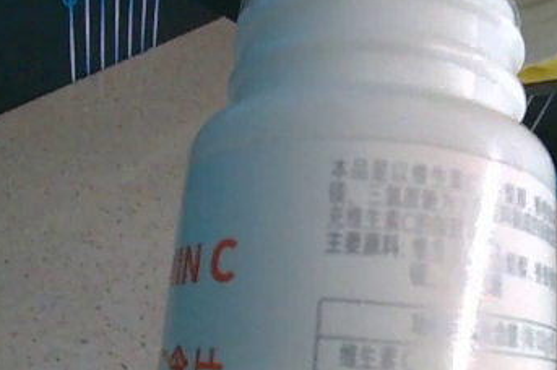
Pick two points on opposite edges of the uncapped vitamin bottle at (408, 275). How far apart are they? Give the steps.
Real size ≈ 3.8 cm
Opposite edges: (171, 272), (556, 278)
Apparent size = sqrt((556 - 171)^2 + (278 - 272)^2) = 385 px
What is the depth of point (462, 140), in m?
0.057
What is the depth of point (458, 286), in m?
0.054
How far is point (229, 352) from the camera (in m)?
0.054
